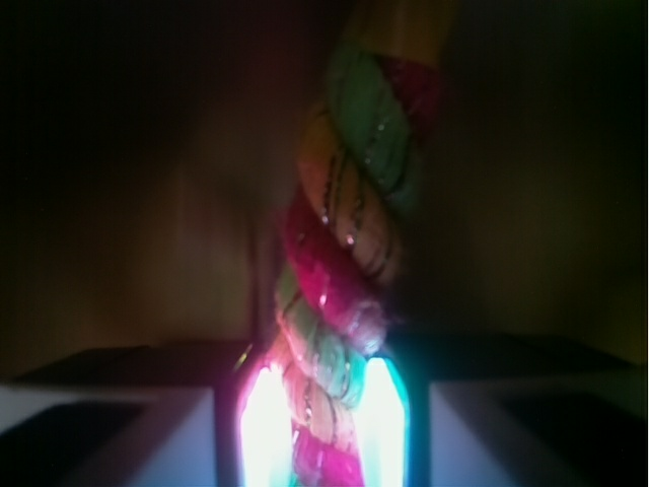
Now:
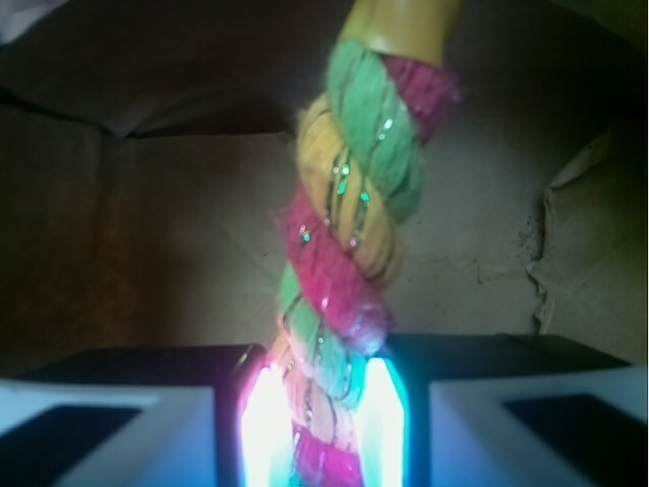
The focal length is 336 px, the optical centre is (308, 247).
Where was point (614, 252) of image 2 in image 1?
out of view
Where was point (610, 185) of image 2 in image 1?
out of view
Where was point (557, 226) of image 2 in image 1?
out of view
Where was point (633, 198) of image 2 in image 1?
out of view
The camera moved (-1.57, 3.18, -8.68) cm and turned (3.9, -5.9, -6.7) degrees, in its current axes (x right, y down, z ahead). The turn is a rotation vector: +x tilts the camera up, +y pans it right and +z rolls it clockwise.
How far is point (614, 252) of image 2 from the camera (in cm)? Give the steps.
Match in image 1: out of view, so can't triangulate
Depth: about 13.1 cm
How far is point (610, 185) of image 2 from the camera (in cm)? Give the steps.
Match in image 1: out of view, so can't triangulate
Depth: about 12.9 cm
